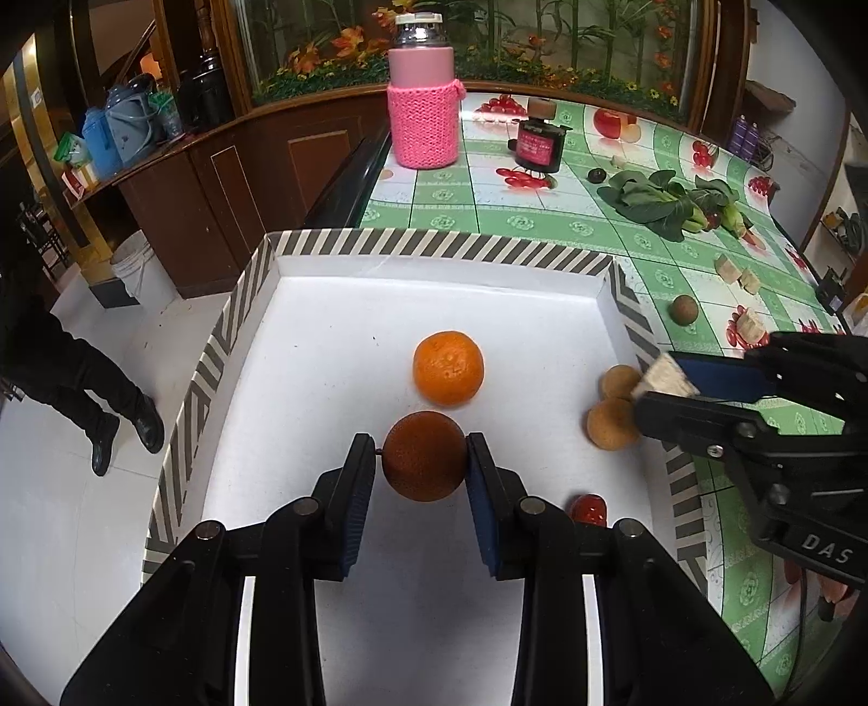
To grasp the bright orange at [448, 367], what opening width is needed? About 3.2 centimetres, judging by the image.
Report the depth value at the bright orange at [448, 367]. The camera is 14.1 centimetres from the bright orange at [448, 367].
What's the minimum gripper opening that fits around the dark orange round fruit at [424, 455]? roughly 3.0 centimetres
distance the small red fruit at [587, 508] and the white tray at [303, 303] Around 18.9 centimetres.
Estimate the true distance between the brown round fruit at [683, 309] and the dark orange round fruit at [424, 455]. The distance is about 21.8 centimetres.
